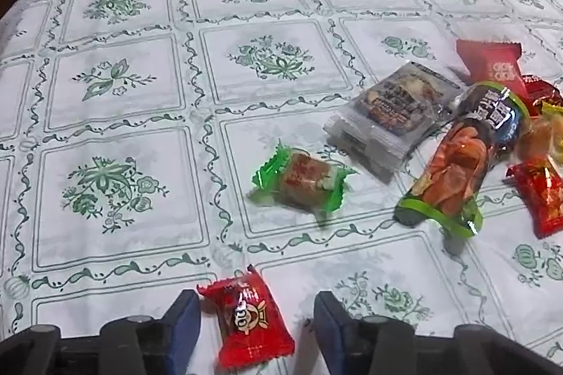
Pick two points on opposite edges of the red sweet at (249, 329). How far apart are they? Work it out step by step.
Real span ≈ 3.4 cm
Edges: (235, 277), (258, 362)
Span in pixels = √((258 − 235)² + (362 − 277)²) = 88 px
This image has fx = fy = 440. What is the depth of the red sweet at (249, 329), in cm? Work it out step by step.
Distance = focal length × real span / span in pixels = 440 × 3.4 / 88 = 17.0 cm
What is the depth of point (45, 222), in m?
0.20
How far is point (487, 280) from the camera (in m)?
0.19
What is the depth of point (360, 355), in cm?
9.6
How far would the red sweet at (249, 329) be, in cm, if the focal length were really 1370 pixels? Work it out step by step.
Distance = focal length × real span / span in pixels = 1370 × 3.4 / 88 = 52.9 cm
